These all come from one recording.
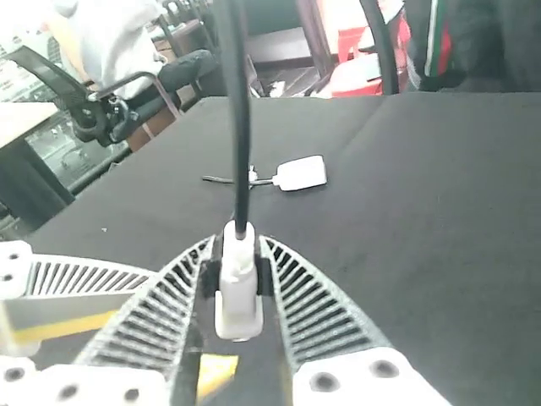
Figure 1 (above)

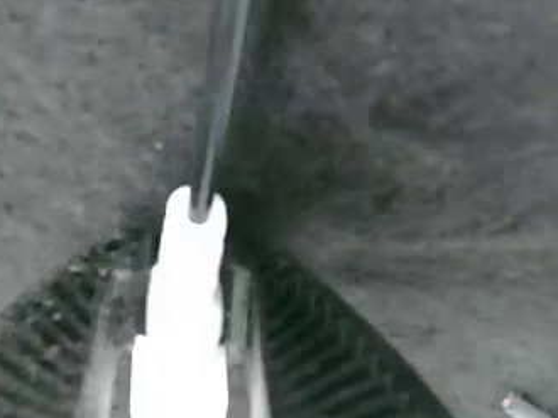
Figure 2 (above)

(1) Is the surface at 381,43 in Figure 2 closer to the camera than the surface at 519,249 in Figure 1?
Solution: Yes.
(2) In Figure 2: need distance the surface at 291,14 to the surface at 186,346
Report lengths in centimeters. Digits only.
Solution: 6
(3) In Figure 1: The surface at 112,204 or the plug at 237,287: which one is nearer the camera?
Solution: plug at 237,287
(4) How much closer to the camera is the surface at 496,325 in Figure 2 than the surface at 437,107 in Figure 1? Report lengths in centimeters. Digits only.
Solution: 33
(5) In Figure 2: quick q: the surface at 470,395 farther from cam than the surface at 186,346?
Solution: Yes.
